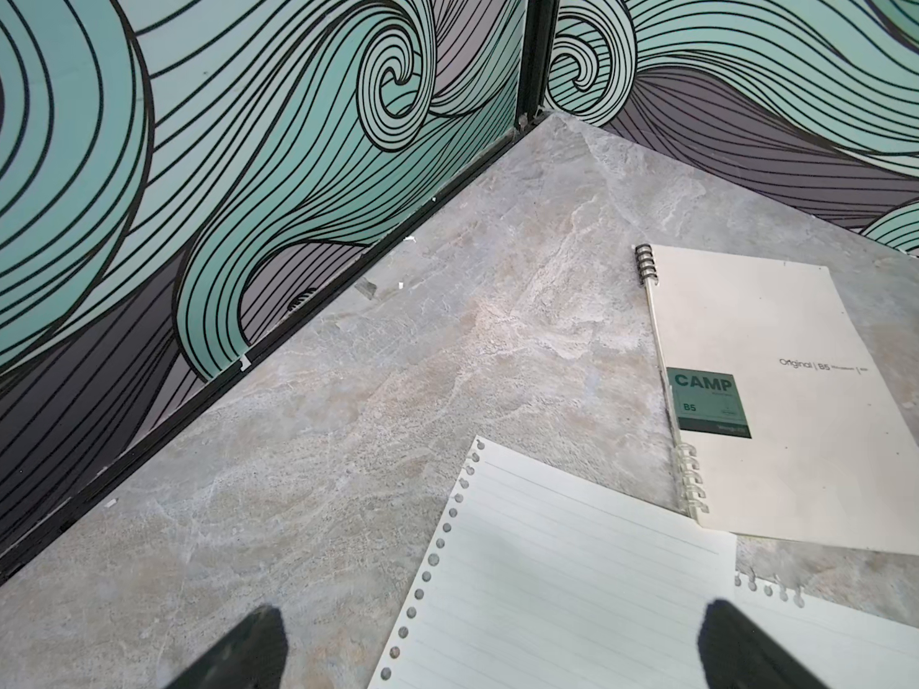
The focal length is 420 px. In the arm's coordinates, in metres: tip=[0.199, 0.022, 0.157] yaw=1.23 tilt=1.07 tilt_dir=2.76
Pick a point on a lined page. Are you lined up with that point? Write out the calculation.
Lined page: pixel (542, 642)
Where the gripper would land if lowered vertically: (469, 657)
Gap right in the image ≈ 0.040 m
Gap up in the image ≈ 0.007 m
Image right, in the arm's axes = (cos(yaw), sin(yaw)) = (cos(1.23), sin(1.23)) = (0.334, 0.942)
Image up, in the arm's axes = (-sin(yaw), cos(yaw)) = (-0.942, 0.334)
Move = gap right · image right + gap up · image up = 0.040 · (0.334, 0.942) + 0.007 · (-0.942, 0.334) = (0.007, 0.040) m
Goal = tip + move = (0.199, 0.022) + (0.007, 0.040) = (0.206, 0.062) m
Length of the move = √(0.007² + 0.040²) = 0.041 m
Lined up (within 0.02 m)? 0.041 ≥ 0.02, so no
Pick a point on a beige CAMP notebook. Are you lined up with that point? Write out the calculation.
Beige CAMP notebook: pixel (799, 456)
Where the gripper would land if lowered vertically: (469, 657)
Gap right in the image ≈ 0.235 m
Gap up in the image ≈ 0.116 m
Image right, in the arm's axes = (cos(yaw), sin(yaw)) = (cos(1.23), sin(1.23)) = (0.334, 0.942)
Image up, in the arm's axes = (-sin(yaw), cos(yaw)) = (-0.942, 0.334)
Move = gap right · image right + gap up · image up = 0.235 · (0.334, 0.942) + 0.116 · (-0.942, 0.334) = (-0.031, 0.260) m
Goal = tip + move = (0.199, 0.022) + (-0.031, 0.260) = (0.168, 0.282) m
Length of the move = √((-0.031)² + 0.260²) = 0.262 m
Lined up (within 0.02 m)? 0.262 ≥ 0.02, so no
